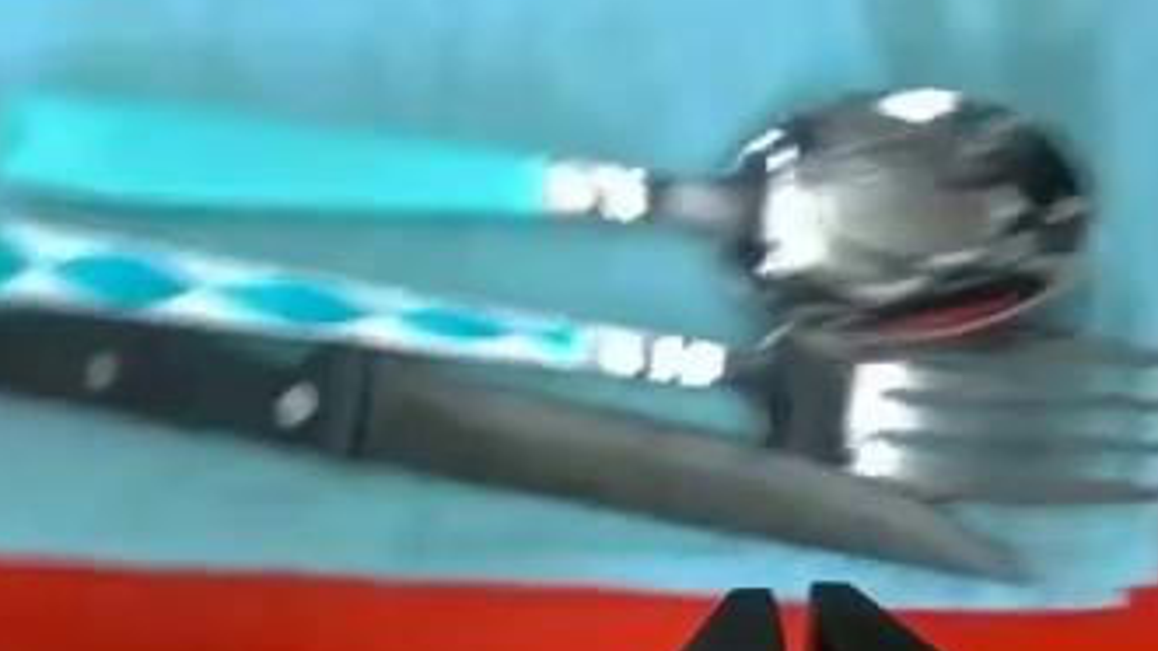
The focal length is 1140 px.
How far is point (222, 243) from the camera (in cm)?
20.6
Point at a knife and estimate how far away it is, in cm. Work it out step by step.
Position in the image: (355, 404)
Opposite edges: (434, 473), (452, 380)
Apparent size = √((452 − 434)² + (473 − 380)²) = 95 px
Actual size ≈ 1.6 cm
Depth = focal length × actual size ÷ apparent size = 1140 × 1.6 ÷ 95 = 19.2 cm
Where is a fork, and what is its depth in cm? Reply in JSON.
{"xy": [960, 421], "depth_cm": 17.3}
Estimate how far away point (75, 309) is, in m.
0.207
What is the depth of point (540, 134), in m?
0.195
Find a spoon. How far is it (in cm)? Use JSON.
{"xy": [890, 211], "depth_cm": 18.0}
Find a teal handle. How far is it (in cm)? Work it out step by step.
Position in the image: (106, 152)
Opposite edges: (265, 209), (273, 115)
Apparent size = √((273 − 265)² + (209 − 115)²) = 94 px
Actual size ≈ 1.7 cm
Depth = focal length × actual size ÷ apparent size = 1140 × 1.7 ÷ 94 = 20.6 cm
